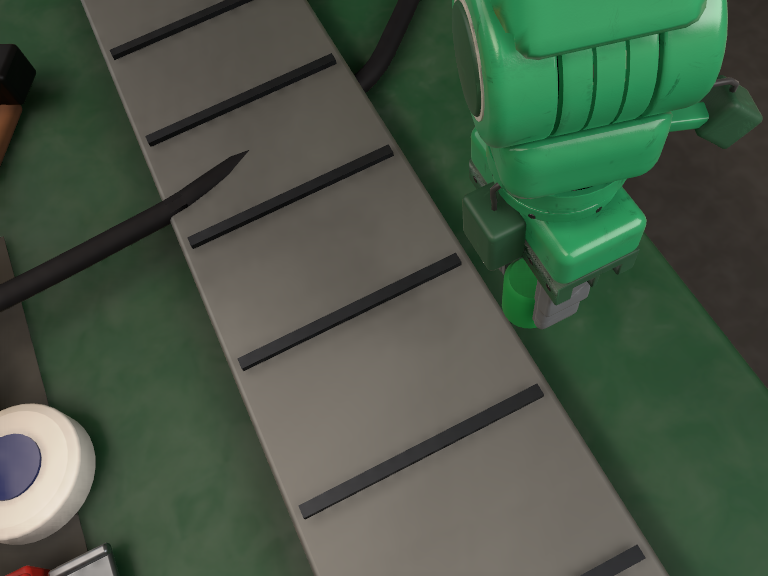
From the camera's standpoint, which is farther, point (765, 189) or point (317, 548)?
point (765, 189)

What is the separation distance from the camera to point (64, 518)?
0.58 meters

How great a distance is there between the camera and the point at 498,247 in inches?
14.75

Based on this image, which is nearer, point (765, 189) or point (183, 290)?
point (183, 290)

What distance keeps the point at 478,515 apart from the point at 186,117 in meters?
0.47

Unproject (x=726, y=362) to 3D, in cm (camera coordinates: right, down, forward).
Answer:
(27.6, 6.0, 59.2)

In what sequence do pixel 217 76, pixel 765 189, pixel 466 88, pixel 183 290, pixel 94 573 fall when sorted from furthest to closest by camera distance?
pixel 765 189 → pixel 217 76 → pixel 183 290 → pixel 94 573 → pixel 466 88

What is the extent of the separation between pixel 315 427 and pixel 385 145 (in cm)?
27.0

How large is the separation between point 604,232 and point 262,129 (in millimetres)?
436

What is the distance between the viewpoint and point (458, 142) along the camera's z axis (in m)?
0.72

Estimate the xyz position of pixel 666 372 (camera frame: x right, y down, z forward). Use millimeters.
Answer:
(229, 68, 594)

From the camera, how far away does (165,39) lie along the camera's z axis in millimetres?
774

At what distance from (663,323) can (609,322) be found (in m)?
0.04

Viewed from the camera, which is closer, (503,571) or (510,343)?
(503,571)

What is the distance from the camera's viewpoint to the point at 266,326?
2.004 feet

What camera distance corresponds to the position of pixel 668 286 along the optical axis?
2.057ft

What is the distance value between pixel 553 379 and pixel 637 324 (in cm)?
8.7

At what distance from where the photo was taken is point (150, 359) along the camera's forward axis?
25.67 inches

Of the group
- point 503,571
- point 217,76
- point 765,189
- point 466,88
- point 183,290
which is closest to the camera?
point 466,88

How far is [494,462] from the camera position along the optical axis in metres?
0.54

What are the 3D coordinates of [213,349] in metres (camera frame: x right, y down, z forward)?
(-0.151, 0.054, 0.649)

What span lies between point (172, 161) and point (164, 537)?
13.42 inches

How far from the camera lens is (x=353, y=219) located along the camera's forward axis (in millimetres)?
648
